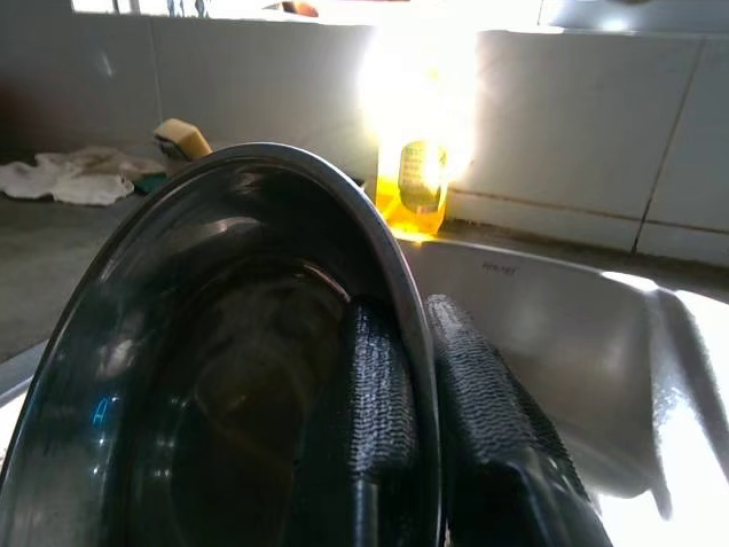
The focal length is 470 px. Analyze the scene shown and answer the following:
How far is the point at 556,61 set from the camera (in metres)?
0.426

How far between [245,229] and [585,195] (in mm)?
406

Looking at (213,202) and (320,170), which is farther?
(213,202)

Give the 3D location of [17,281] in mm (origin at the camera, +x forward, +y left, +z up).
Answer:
(344, 257, -6)

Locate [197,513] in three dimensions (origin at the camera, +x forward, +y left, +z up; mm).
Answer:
(148, 53, -76)

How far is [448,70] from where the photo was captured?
0.465m

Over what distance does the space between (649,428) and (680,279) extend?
133mm

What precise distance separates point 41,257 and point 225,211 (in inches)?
12.86

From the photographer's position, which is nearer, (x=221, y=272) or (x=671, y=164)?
(x=221, y=272)

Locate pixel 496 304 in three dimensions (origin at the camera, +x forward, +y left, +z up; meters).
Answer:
(0.466, -0.132, -0.031)

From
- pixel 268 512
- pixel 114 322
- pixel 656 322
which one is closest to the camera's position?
pixel 268 512

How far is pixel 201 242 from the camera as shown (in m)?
0.157

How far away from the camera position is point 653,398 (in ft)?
1.289

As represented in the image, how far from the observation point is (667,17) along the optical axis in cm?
42.0

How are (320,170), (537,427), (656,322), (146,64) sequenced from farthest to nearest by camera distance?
1. (146,64)
2. (656,322)
3. (320,170)
4. (537,427)

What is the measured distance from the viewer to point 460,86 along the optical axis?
46.6 cm

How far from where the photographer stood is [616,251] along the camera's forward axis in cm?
46.0

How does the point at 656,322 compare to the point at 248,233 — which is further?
the point at 656,322

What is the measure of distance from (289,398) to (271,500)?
29 mm

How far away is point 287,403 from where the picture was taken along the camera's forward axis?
5.51 inches

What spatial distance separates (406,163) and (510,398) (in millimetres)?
395

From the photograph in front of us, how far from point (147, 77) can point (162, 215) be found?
0.563 m

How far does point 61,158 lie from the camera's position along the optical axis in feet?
2.116
